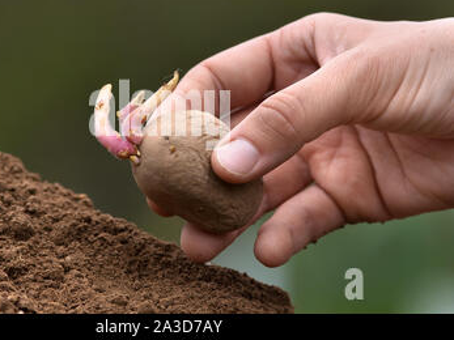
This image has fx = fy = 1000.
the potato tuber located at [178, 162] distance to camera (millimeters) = 366
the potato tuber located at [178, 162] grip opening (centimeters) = 3.9
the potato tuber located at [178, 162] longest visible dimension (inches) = 2.9
